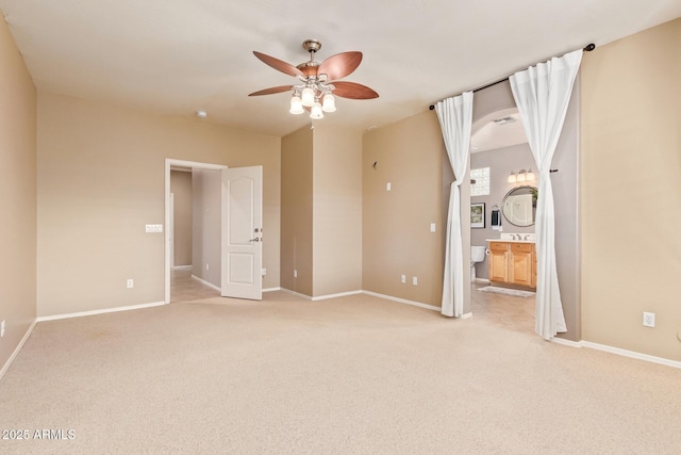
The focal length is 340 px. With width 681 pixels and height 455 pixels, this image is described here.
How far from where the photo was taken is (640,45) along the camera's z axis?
2969mm

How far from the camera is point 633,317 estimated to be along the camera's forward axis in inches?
118

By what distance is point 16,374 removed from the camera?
8.57 feet

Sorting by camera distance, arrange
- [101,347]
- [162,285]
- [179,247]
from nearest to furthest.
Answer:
[101,347] → [162,285] → [179,247]

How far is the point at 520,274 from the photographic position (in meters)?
6.12

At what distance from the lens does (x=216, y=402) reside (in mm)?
2205

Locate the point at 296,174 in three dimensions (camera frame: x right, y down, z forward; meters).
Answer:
(-0.75, -0.91, 5.83)

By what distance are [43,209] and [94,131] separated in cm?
117

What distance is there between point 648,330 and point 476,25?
2962 mm

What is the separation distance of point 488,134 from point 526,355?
14.5 feet

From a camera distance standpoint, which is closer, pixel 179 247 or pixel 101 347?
pixel 101 347

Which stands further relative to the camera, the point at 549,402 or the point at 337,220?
the point at 337,220

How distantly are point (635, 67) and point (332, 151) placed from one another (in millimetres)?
3795

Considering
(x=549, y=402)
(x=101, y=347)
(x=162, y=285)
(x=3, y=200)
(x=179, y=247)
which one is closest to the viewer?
(x=549, y=402)

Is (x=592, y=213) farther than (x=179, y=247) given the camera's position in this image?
No

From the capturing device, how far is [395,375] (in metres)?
2.61

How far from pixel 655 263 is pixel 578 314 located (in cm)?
76

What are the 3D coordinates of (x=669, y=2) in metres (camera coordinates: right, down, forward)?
(2.49, -1.69, 2.58)

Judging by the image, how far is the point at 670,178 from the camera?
281 centimetres

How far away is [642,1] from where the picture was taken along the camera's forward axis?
2549 mm

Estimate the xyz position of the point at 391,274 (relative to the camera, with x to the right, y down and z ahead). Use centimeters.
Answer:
(81, 75, 545)

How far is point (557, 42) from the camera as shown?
3105 millimetres

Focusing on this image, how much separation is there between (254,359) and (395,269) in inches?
117
